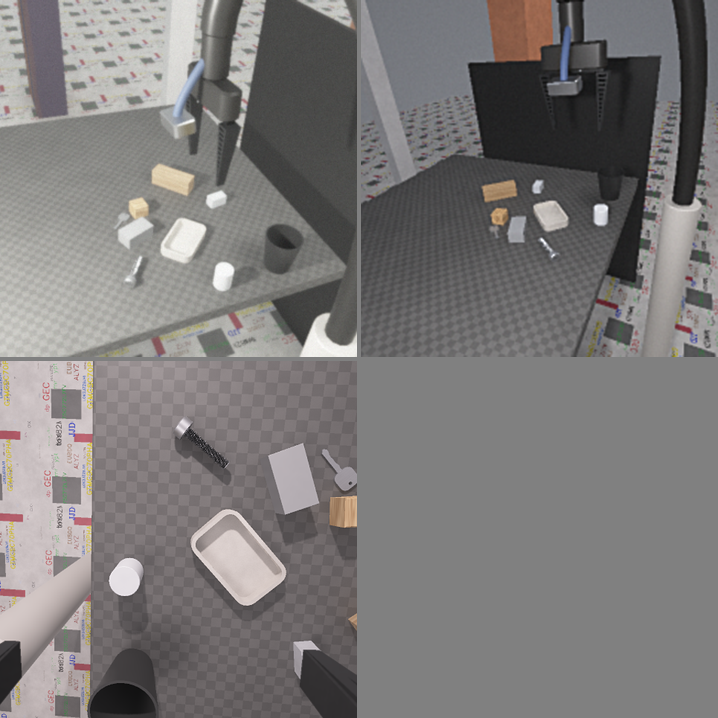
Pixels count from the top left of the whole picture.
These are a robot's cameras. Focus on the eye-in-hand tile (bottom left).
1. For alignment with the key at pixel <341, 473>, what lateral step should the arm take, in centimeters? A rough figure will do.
20 to the right
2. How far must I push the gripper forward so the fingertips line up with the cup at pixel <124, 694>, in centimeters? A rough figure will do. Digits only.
24
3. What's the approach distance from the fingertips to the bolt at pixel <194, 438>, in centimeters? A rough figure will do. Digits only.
24
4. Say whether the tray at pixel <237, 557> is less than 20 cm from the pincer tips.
No.
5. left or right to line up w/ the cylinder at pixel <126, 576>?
left
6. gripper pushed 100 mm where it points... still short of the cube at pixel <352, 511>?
Yes.
